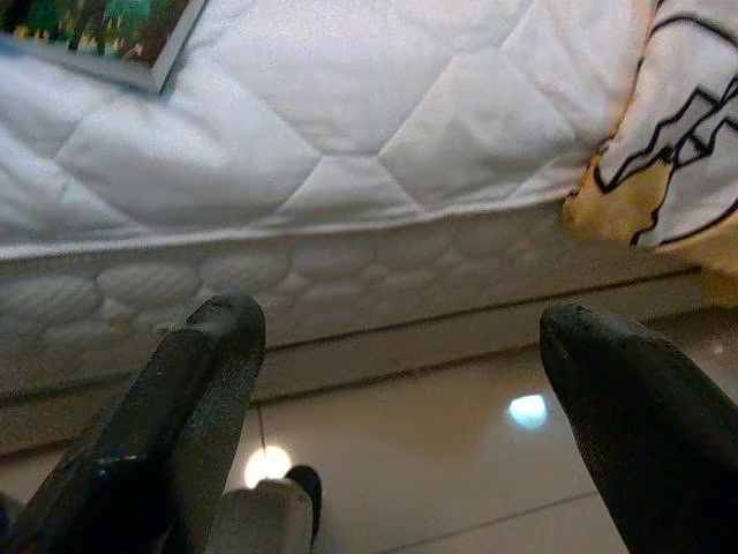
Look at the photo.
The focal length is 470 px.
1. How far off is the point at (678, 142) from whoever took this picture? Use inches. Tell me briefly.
Approximately 13.6 inches.
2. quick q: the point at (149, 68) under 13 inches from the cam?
Yes.
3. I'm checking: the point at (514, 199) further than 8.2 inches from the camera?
Yes.
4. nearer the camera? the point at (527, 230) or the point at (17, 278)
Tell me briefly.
Should be the point at (17, 278).
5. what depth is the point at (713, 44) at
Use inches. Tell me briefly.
Somewhere near 12.4 inches.
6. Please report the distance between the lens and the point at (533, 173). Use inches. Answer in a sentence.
That's 13.8 inches.
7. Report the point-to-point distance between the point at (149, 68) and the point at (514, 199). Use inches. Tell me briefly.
About 10.5 inches apart.
